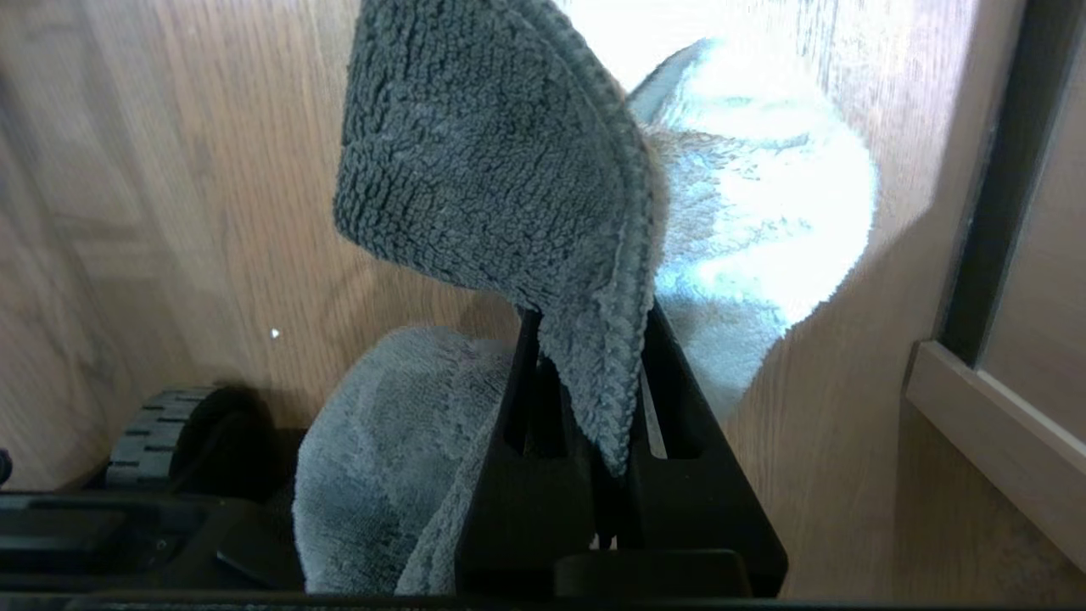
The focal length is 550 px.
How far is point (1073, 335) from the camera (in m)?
0.37
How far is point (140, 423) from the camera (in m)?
0.46
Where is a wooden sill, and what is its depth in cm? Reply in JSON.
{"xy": [985, 424], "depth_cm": 43.3}
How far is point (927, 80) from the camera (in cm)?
40.9
